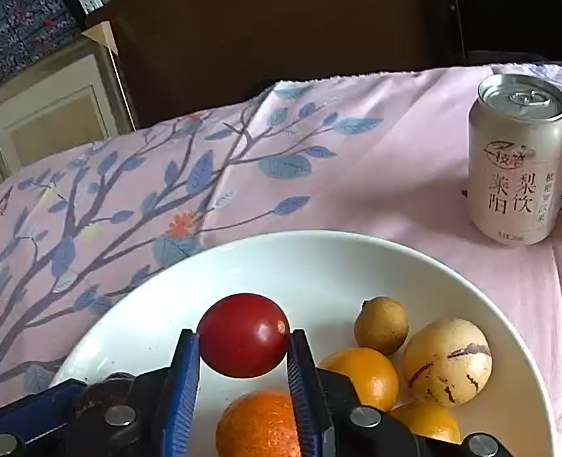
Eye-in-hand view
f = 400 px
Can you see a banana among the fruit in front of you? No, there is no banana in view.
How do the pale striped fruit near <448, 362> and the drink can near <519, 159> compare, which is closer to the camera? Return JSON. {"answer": "pale striped fruit"}
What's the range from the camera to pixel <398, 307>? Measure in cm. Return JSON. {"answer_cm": 18.3}
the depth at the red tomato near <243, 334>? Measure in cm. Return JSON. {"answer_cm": 11.7}
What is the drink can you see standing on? The drink can is standing on a pink tablecloth with a branch and leaf pattern.
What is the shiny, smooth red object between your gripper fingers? A red tomato
